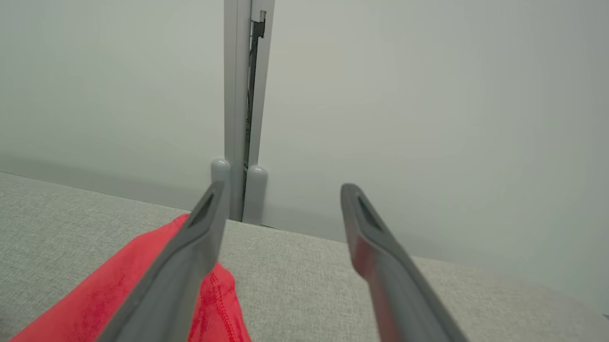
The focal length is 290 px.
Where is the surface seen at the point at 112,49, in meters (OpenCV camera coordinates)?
(-0.286, -0.183, 0.404)

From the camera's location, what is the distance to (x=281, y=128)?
464 mm

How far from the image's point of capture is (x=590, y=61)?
0.37m

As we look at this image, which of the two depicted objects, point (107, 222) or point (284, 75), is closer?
point (107, 222)

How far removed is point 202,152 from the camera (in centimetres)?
50.3

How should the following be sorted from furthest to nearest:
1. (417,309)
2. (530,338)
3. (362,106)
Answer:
(362,106), (530,338), (417,309)

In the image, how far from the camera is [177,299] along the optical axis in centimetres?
6.2

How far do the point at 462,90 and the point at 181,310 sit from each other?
0.45 m

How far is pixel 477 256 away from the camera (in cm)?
59.5

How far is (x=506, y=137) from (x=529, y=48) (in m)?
0.13

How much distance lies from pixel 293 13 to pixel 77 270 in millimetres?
361

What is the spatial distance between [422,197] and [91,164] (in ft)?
2.09

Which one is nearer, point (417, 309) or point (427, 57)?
point (417, 309)

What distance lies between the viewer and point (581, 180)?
0.47 metres

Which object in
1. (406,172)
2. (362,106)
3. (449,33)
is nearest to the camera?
(449,33)

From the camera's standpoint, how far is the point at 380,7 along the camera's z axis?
1.166 ft

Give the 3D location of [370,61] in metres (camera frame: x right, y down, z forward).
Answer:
(0.088, -0.150, 0.393)

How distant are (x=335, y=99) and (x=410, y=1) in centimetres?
15.0

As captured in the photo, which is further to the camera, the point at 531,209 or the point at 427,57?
the point at 531,209

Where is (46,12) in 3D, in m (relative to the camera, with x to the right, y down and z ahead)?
(-0.373, -0.230, 0.378)

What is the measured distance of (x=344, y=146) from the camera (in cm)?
47.4

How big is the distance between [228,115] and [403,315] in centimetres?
44.0

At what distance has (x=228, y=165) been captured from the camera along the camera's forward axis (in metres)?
0.52
